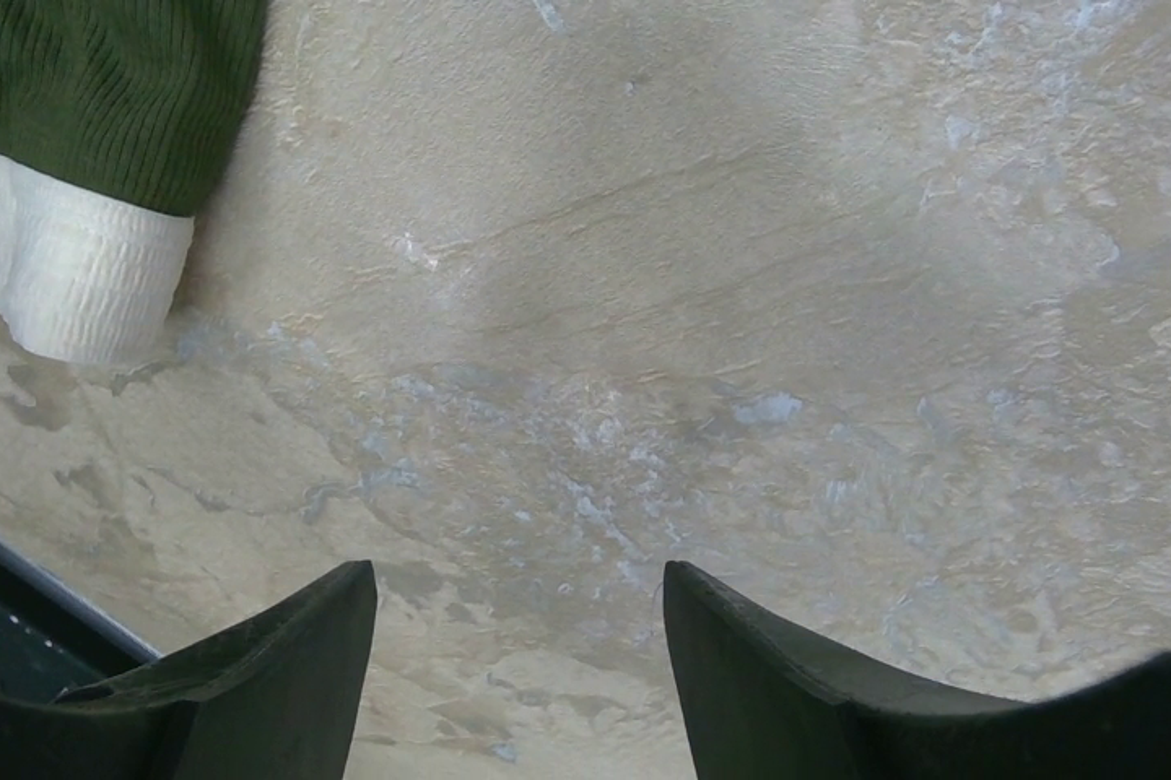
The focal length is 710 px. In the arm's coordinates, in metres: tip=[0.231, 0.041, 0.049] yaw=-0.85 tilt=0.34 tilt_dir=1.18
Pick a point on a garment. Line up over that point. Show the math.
Garment: pixel (34, 117)
Spot straight below the gripper: (543, 462)
Offset right in the image ≈ -0.105 m
Offset up in the image ≈ 0.085 m
Image right, in the arm's axes = (cos(yaw), sin(yaw)) = (cos(-0.85), sin(-0.85)) = (0.660, -0.751)
Image up, in the arm's axes = (-sin(yaw), cos(yaw)) = (0.751, 0.660)
Move = offset right × image right + offset up × image up = -0.105 × (0.660, -0.751) + 0.085 × (0.751, 0.660) = (-0.005, 0.135) m
New position = tip + move = (0.231, 0.041) + (-0.005, 0.135) = (0.226, 0.176) m
Length of the move = √((-0.005)² + 0.135²) = 0.135 m
Lined up before the move (within 0.02 m)? 0.135 ≥ 0.02, so no
